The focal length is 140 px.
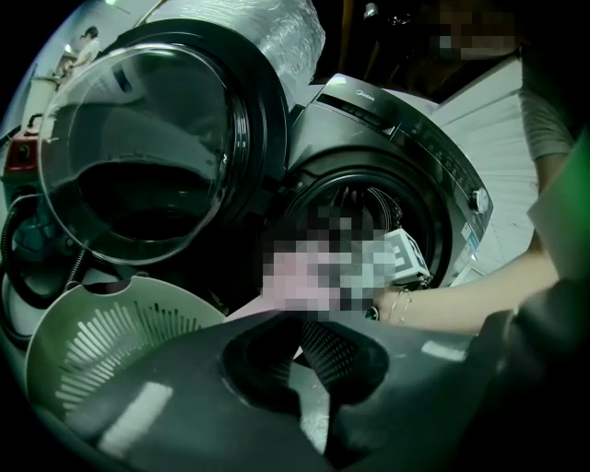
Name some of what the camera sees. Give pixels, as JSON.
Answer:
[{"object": "dark grey front-loading washing machine", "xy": [396, 120]}]

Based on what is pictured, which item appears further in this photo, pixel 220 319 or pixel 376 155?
pixel 376 155

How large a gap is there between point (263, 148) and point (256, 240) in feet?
0.72

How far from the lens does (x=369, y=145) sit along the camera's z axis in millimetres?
238

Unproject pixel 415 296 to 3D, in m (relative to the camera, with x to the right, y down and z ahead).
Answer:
(0.155, 0.077, 0.142)

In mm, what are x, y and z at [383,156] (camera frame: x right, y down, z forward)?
(183, -172, 239)

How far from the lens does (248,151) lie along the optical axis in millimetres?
190

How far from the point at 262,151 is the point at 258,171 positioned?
3.5cm

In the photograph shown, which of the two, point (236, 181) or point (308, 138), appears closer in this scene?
point (236, 181)

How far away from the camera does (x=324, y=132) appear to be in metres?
0.26

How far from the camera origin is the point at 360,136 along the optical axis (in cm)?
23.8

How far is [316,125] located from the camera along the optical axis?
0.850 ft

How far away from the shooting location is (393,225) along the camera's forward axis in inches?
24.60

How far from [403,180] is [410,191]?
0.099 ft

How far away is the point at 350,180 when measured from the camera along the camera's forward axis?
27.5 centimetres

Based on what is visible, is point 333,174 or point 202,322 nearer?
point 202,322

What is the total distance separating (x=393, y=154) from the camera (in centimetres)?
23.1
